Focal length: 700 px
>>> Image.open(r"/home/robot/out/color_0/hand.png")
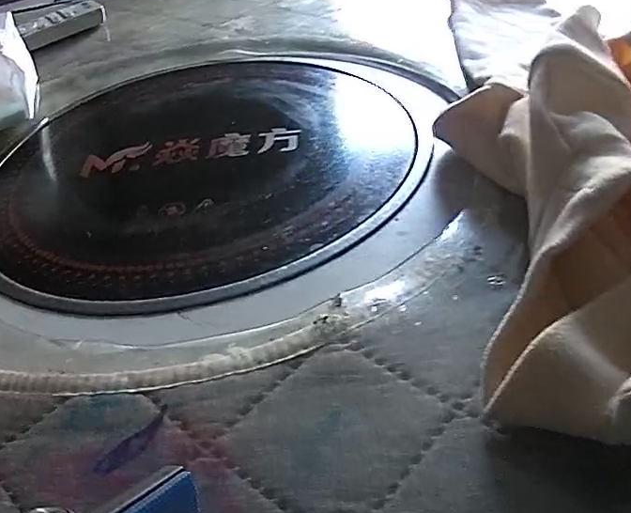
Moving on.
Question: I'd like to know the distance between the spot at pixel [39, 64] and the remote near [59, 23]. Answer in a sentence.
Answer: The direct distance between the spot at pixel [39, 64] and the remote near [59, 23] works out to 6.0 cm.

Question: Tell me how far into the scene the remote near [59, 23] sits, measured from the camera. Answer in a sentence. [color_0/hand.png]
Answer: The scene depth at the remote near [59, 23] is 54.2 cm.

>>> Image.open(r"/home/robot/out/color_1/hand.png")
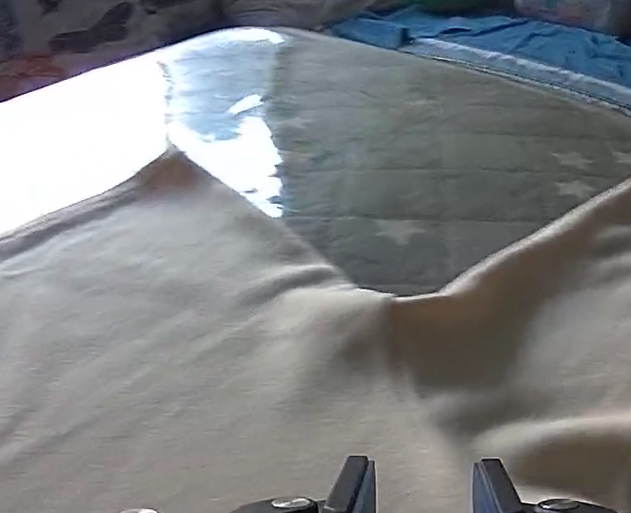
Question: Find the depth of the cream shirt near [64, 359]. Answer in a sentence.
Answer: In camera coordinates, the cream shirt near [64, 359] has a depth of 24.8 cm.

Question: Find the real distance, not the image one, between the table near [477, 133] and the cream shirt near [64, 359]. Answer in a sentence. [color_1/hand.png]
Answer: A straight line from the table near [477, 133] to the cream shirt near [64, 359] would be 27.8 cm long.

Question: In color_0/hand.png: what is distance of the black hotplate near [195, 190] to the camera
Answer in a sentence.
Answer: The camera's distance to the black hotplate near [195, 190] comes out to 31.6 cm.

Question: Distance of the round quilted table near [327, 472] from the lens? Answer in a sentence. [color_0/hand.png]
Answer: From the look of it, the round quilted table near [327, 472] is 18.6 cm from the camera.

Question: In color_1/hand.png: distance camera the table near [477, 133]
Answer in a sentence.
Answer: The table near [477, 133] lies at roughly 41.4 cm from the camera.

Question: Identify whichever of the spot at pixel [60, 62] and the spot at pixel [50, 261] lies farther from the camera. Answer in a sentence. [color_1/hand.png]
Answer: Between the spot at pixel [60, 62] and the spot at pixel [50, 261], the object deeper in the scene is the spot at pixel [60, 62].

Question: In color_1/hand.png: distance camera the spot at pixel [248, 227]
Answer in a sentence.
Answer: From the look of it, the spot at pixel [248, 227] is 31.6 cm from the camera.

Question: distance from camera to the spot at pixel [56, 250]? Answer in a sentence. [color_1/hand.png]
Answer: The depth of the spot at pixel [56, 250] is 32.2 cm.

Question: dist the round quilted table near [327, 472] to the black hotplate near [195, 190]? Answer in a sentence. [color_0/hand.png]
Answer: distance from the round quilted table near [327, 472] to the black hotplate near [195, 190] is roughly 16.9 cm

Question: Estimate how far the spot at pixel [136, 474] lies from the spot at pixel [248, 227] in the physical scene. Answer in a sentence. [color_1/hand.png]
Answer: The vector from the spot at pixel [248, 227] to the spot at pixel [136, 474] has a length of 14.4 cm.

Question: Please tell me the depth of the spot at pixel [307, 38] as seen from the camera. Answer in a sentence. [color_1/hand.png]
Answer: The spot at pixel [307, 38] sits 65.2 cm from the camera.

